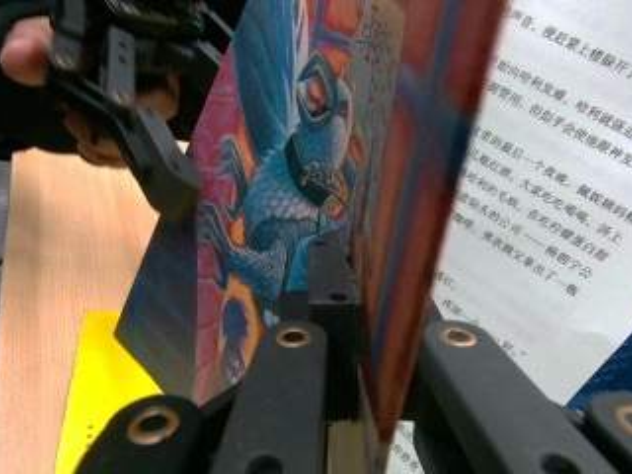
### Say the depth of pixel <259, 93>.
14.9 cm.

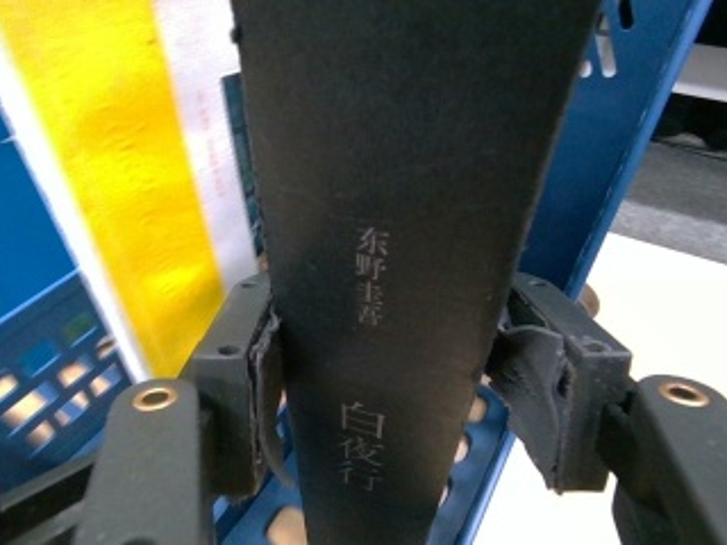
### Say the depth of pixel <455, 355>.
7.5 cm.

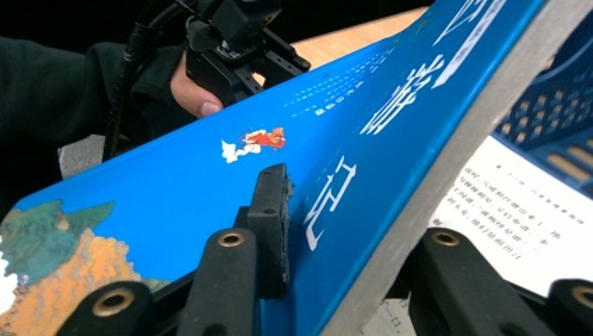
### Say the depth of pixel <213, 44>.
21.5 cm.

